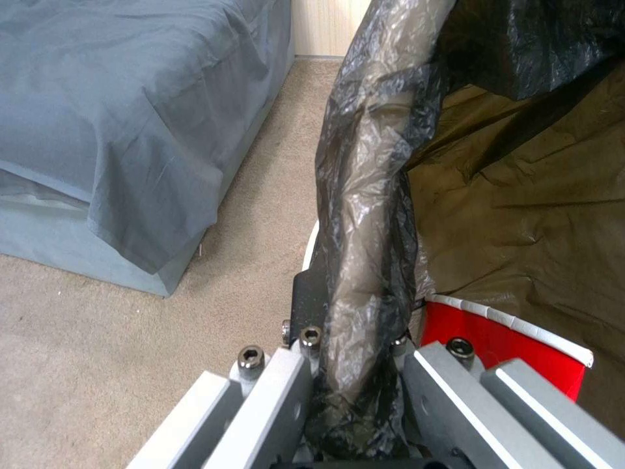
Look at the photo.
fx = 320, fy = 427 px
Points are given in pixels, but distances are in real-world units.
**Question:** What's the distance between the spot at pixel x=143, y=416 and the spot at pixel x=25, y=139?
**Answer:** 12.7 inches.

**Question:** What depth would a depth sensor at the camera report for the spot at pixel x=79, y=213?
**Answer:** 18.0 inches.

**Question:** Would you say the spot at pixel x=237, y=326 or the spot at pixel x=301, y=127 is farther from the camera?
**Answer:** The spot at pixel x=301, y=127.

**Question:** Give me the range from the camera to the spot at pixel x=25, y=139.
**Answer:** 15.2 inches.

